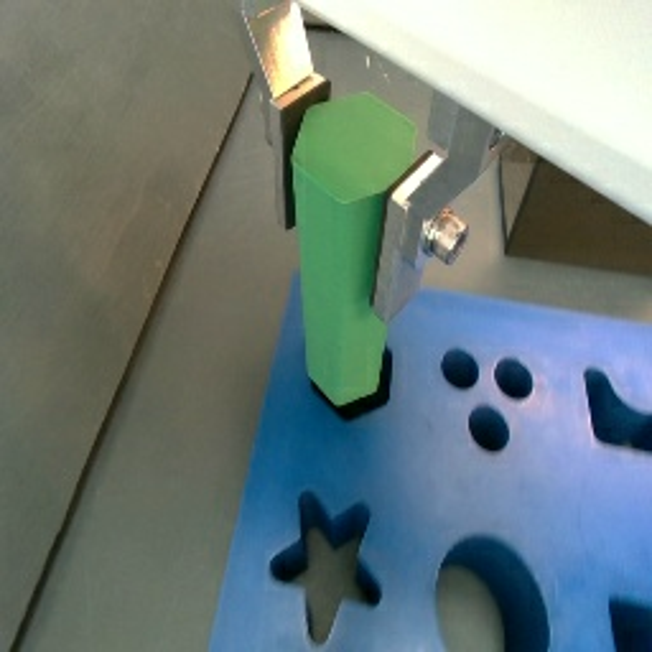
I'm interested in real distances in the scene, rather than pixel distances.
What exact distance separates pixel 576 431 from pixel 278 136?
16.7 centimetres

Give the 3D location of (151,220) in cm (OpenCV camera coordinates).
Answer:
(-12.5, -6.1, 29.9)

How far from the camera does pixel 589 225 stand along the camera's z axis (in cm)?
26.8

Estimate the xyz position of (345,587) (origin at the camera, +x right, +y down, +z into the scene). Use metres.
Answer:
(0.014, 0.099, 0.202)

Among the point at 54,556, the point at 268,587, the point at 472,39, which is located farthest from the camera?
the point at 54,556

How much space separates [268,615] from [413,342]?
11.9 centimetres

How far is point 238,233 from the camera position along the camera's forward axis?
0.32m

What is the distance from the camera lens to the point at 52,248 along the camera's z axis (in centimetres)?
24.1

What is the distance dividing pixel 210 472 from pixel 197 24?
1.027 feet

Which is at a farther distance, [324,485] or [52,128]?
[52,128]

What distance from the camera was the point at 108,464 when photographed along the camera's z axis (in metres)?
0.24

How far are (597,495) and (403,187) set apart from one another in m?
0.14

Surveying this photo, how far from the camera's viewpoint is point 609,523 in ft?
0.55

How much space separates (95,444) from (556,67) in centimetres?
26.9

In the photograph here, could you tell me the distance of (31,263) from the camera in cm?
23.2

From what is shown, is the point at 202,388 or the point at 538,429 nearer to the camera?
the point at 538,429

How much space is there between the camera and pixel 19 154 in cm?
23.7

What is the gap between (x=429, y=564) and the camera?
6.45 inches

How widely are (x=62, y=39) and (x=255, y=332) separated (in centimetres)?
19.7

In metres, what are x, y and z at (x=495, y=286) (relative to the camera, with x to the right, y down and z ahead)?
(0.128, -0.023, 0.286)

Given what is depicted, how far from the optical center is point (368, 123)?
0.426 ft

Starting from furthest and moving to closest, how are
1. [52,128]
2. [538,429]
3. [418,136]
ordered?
[418,136] > [52,128] > [538,429]

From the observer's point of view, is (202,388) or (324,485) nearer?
(324,485)
